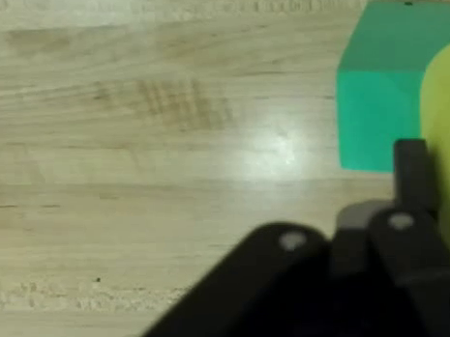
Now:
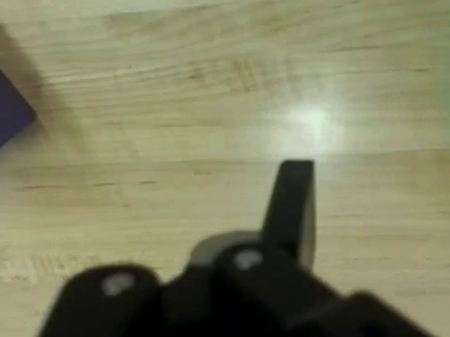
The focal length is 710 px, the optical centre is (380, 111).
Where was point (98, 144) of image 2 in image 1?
[0, 164]
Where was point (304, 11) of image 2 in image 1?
[211, 33]
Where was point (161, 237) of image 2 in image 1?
[64, 262]
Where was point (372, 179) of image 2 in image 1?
[281, 207]
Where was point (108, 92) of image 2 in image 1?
[12, 110]
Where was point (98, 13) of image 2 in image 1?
[1, 29]
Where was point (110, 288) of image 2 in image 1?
on the gripper
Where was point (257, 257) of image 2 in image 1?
on the gripper
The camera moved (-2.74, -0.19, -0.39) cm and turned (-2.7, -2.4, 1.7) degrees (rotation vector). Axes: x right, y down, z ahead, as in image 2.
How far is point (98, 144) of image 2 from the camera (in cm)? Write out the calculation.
Same point in image 1: (0, 164)
Lens distortion: small
Without the rotation = (0, 164) rotated by (2.7, 2.4, -1.7) degrees = (40, 140)
Parallax in x = 40 - 98 = -58 px
Pixels from centre = 40 - 380 = -340 px
Depth = (focal length * move right - pixels from centre * move ahead) / parallax = (710 * (-2.74) - (-340) * (-0.39)) / (-58) = (-1945.4 - 132.6) / (-58) = -2078 / (-58) = 35.8 cm
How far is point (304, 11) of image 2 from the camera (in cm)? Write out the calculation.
Same point in image 1: (211, 33)
Lens distortion: small
Without the rotation = (211, 33) rotated by (2.7, 2.4, -1.7) degrees = (238, 4)
Parallax in x = 238 - 304 = -66 px
Pixels from centre = 238 - 380 = -142 px
Depth = (focal length * move right - pixels from centre * move ahead) / parallax = (710 * (-2.74) - (-142) * (-0.39)) / (-66) = (-1945.4 - 55.38) / (-66) = -2000.78 / (-66) = 30.3 cm
